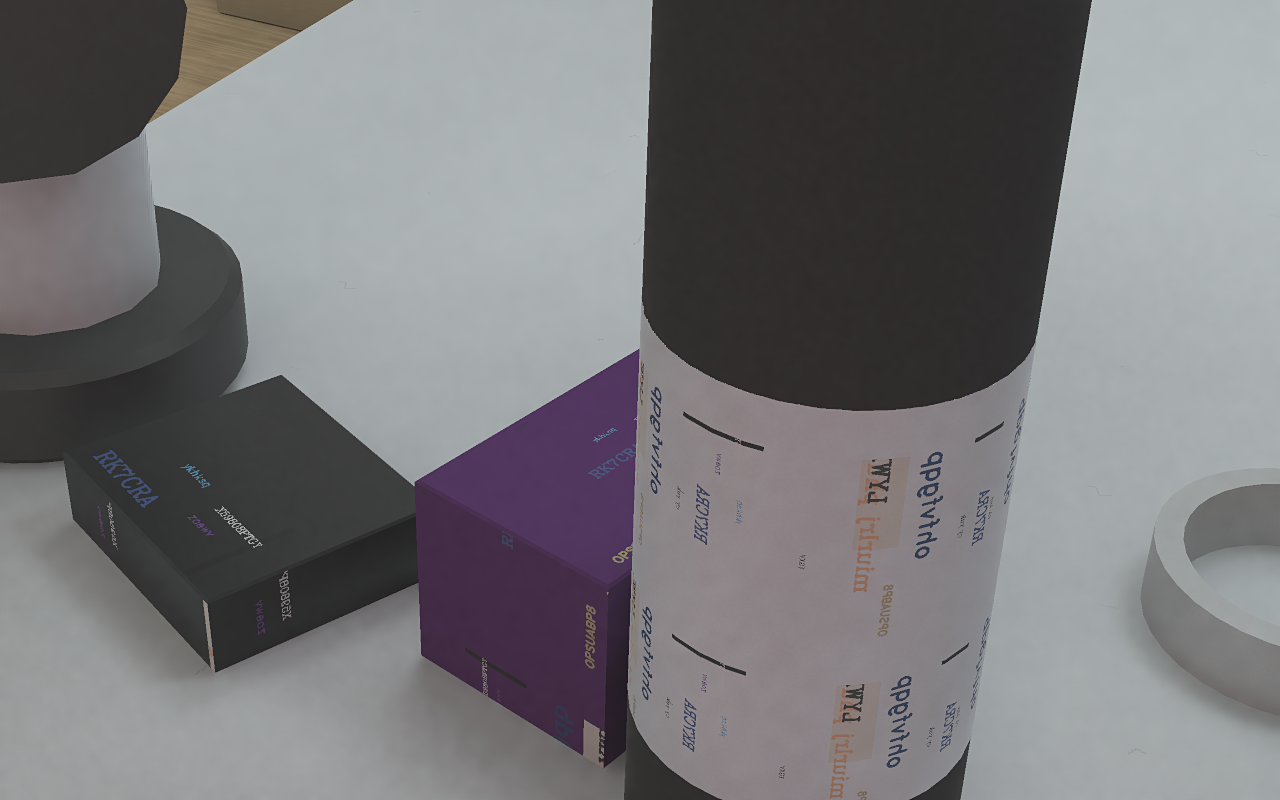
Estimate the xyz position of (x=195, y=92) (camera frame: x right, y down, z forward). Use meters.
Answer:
(-0.541, -0.374, 2.366)

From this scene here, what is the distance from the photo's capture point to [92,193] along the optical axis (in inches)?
24.67

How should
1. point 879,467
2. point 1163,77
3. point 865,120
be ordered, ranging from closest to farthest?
point 865,120 → point 879,467 → point 1163,77

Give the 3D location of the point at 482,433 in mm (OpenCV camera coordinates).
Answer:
(-54, 11, 663)

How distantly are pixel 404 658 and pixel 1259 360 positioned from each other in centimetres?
34.7

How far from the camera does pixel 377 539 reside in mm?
573

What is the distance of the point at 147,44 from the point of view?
58.5 centimetres

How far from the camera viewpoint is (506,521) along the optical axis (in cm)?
51.6

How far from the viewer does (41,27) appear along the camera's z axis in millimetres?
572

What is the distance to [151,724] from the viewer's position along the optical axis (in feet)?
1.764

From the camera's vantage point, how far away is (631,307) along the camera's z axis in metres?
0.738

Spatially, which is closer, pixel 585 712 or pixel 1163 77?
pixel 585 712

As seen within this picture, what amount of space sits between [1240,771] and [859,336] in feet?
0.731

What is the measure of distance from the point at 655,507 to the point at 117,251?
278 millimetres

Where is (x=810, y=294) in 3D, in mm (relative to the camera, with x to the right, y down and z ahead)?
(34, -21, 384)

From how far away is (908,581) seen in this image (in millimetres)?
425

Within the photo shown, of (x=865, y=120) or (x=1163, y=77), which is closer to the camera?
(x=865, y=120)

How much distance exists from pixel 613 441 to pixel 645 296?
0.129m

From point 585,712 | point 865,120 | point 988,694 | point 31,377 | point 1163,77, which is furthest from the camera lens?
point 1163,77

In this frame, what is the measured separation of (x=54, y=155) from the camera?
1.948ft

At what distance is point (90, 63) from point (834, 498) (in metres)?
0.295

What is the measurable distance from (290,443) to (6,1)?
0.155 m

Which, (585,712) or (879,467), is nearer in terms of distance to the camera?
(879,467)
